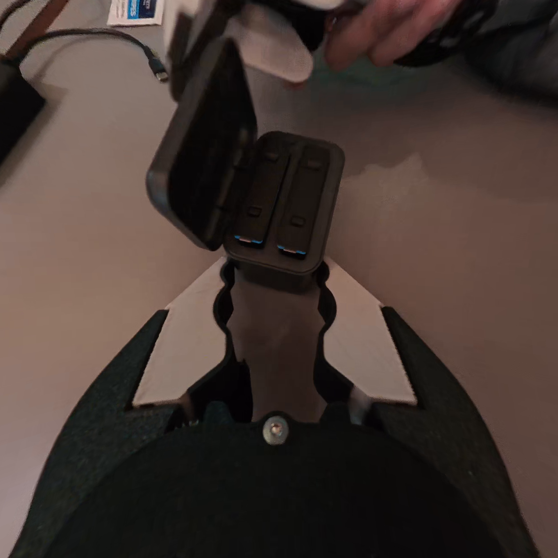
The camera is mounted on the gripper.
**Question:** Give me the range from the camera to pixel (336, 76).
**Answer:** 20.1 cm

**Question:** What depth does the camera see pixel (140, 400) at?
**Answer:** 6.1 cm

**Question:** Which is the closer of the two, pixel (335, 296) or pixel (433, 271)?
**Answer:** pixel (335, 296)

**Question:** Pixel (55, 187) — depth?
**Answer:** 17.9 cm

